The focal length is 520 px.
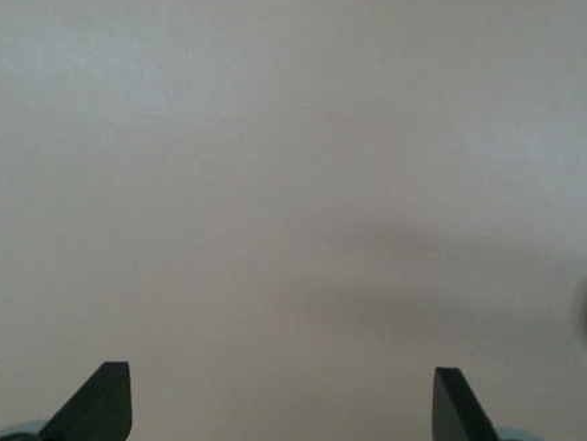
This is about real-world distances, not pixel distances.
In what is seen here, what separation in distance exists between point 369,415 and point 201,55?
1.579ft

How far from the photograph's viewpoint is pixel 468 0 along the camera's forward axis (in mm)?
588

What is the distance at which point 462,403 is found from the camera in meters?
0.127

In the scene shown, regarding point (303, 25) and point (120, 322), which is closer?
point (303, 25)

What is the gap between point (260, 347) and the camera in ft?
2.078

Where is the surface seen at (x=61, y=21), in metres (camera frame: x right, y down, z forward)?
(-0.261, -0.224, 0.581)

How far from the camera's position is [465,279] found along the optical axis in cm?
63.0

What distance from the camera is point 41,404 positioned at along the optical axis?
0.635 m

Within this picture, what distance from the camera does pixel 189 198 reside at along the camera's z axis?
609mm

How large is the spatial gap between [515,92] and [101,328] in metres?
0.572

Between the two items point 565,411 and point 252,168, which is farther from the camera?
point 565,411

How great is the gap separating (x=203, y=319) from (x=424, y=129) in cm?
34.9

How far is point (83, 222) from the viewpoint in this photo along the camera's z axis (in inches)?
24.00

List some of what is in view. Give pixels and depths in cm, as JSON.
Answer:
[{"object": "table", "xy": [278, 409], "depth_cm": 64.3}]

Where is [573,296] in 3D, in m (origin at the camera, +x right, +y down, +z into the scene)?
(0.353, 0.096, 0.636)

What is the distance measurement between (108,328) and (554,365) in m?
0.557

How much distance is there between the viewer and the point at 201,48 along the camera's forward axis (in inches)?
23.15
